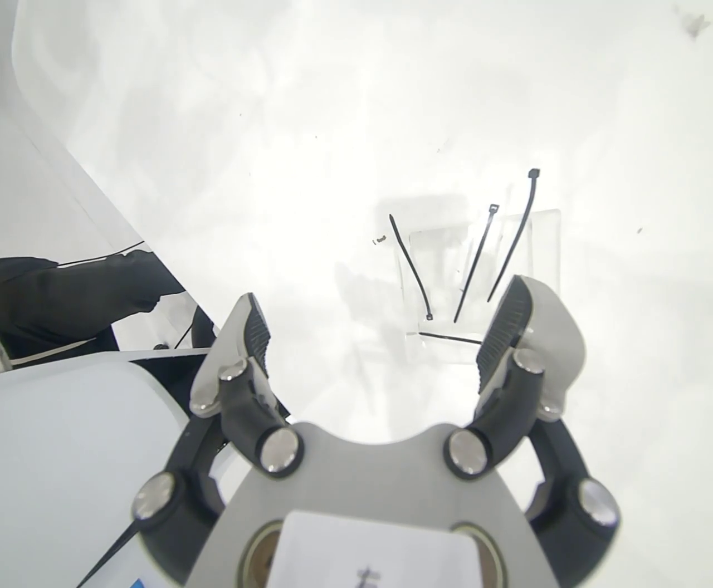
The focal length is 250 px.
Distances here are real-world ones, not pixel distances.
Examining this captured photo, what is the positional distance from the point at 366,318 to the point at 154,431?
0.27 m

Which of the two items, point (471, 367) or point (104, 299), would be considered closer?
point (471, 367)

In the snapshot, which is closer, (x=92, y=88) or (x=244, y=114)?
(x=244, y=114)

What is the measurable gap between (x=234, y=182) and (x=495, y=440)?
0.27m

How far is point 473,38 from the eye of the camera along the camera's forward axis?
0.533 ft

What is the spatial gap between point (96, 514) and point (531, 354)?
0.38 m

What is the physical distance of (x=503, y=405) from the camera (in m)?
0.07

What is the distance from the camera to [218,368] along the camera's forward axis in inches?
3.28

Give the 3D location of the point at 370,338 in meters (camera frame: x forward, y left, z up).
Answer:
(0.225, 0.007, -0.058)

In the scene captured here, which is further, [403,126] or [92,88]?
[92,88]

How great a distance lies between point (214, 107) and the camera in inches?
8.88

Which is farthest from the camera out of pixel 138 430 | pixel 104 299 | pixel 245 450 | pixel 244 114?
pixel 104 299

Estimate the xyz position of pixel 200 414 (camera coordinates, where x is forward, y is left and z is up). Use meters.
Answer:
(0.074, 0.053, -0.042)

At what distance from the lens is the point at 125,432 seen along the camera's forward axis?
0.25 meters

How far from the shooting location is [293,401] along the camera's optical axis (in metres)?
0.27

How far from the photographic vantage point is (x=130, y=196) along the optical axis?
27.9 cm

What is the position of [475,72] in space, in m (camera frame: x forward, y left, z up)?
(0.166, -0.065, 0.135)

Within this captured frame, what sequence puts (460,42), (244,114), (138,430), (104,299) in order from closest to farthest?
(460,42) < (244,114) < (138,430) < (104,299)

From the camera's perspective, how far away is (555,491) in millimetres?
63

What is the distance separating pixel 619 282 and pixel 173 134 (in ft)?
1.30

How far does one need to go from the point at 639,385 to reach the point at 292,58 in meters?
0.35

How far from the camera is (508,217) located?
175 millimetres

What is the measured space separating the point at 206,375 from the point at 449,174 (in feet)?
0.60
